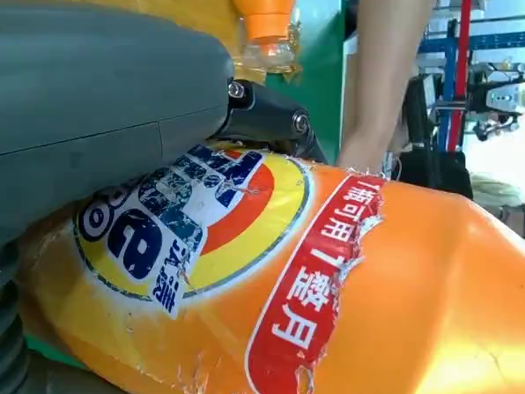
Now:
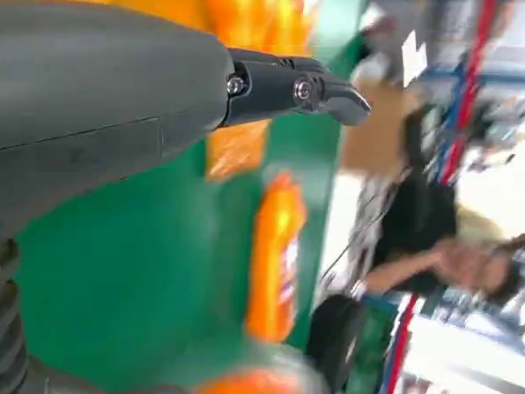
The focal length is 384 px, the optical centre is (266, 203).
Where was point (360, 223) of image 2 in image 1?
hidden
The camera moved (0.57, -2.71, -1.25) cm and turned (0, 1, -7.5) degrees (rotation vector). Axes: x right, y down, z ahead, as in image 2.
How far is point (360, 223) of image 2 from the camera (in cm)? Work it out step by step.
Match in image 1: hidden, so can't triangulate
Depth ≈ 116.8 cm
